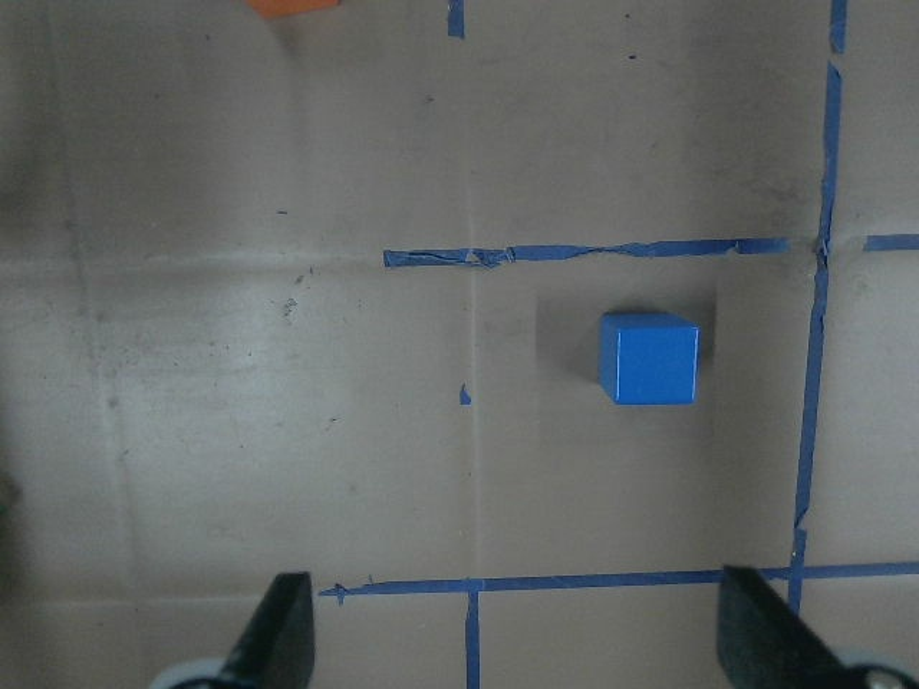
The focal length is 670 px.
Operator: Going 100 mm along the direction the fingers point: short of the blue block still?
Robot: yes
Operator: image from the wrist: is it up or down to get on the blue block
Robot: up
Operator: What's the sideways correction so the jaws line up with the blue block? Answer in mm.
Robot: right: 100 mm
